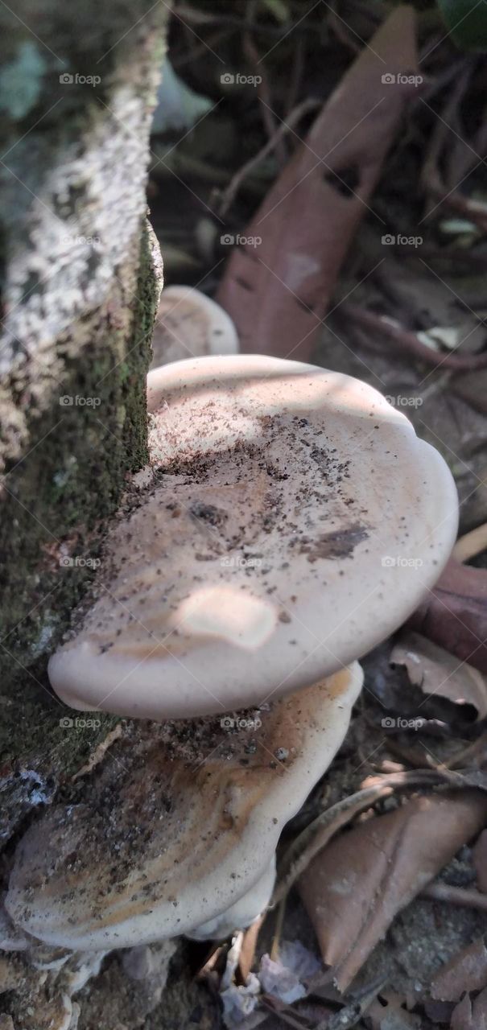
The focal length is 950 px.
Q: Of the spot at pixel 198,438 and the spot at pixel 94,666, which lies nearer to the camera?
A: spot at pixel 94,666
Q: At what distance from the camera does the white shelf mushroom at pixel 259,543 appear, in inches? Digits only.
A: 9.0
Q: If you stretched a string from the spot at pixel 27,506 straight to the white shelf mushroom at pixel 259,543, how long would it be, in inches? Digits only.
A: 2.2
